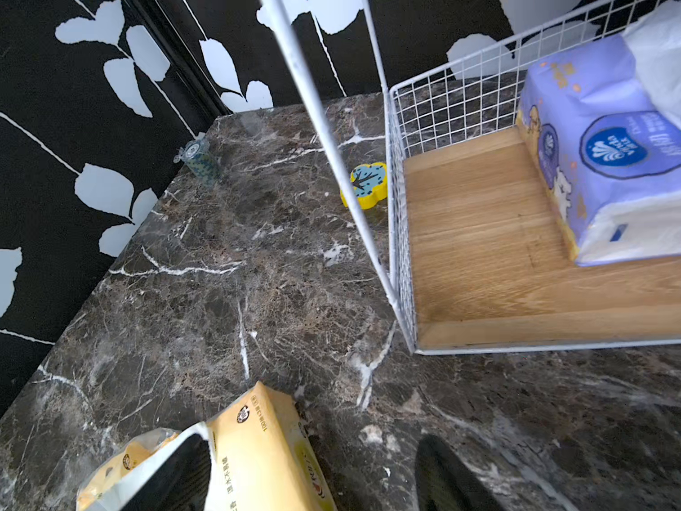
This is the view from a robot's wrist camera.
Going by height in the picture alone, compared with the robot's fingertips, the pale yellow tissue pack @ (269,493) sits lower.
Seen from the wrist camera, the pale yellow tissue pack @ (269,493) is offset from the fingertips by 2.3 centimeters left.
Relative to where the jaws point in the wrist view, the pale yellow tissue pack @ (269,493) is 9.5 centimeters down.
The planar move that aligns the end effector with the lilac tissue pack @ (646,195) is 16.3 centimeters right and 5.4 centimeters up.
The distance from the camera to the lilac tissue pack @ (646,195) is 14.6 centimeters.
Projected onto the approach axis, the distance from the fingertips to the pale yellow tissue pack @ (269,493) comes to 4.0 centimeters.
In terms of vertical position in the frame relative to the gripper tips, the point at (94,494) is further down.
